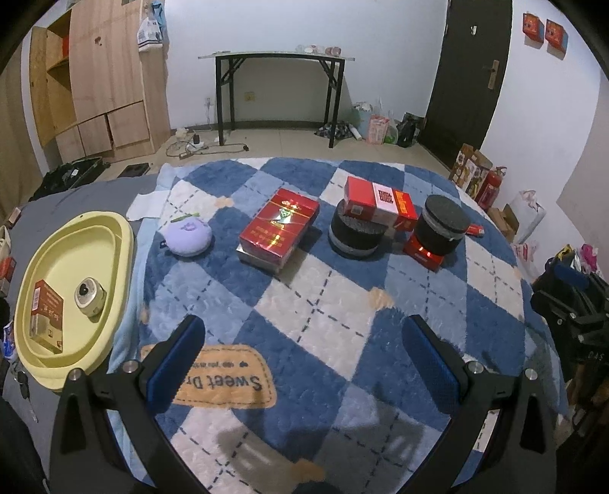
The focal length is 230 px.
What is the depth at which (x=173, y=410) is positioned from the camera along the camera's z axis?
0.537 feet

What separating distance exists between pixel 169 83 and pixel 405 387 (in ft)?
7.713

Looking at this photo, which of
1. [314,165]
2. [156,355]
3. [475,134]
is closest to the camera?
[156,355]

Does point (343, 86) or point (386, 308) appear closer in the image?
point (386, 308)

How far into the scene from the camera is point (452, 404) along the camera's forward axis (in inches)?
2.10

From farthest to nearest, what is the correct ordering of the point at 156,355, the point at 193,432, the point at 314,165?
the point at 314,165
the point at 193,432
the point at 156,355

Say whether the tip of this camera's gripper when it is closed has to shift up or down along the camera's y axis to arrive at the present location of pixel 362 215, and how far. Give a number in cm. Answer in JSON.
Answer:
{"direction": "up", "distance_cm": 7.6}

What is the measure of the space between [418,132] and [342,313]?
7.810 feet

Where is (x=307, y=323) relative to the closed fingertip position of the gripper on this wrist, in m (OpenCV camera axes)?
(0.006, 0.042, 0.111)

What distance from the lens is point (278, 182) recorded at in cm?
38.3

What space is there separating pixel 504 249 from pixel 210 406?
0.510 m

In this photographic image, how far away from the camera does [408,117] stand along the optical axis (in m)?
1.812

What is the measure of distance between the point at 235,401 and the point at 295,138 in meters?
1.861

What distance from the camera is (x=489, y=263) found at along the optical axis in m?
0.300

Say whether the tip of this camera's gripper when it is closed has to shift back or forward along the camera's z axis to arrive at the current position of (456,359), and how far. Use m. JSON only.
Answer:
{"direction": "back", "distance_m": 0.065}

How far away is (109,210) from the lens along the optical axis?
0.326m

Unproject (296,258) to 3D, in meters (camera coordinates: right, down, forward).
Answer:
(-0.007, 0.009, 0.289)

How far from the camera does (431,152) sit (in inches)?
74.93

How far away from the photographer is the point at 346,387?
0.650ft

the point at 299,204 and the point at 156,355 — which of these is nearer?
the point at 156,355

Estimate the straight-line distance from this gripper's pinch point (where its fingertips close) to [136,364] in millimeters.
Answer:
91

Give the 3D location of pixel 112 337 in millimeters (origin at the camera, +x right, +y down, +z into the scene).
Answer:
(-199, 91, 175)

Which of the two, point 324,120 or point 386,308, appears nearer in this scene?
point 386,308

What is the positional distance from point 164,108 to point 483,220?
2.237 m

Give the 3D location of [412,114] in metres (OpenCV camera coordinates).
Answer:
(1.099, -1.366, 1.864)

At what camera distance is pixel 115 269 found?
0.232m

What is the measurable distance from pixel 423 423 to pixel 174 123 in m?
2.416
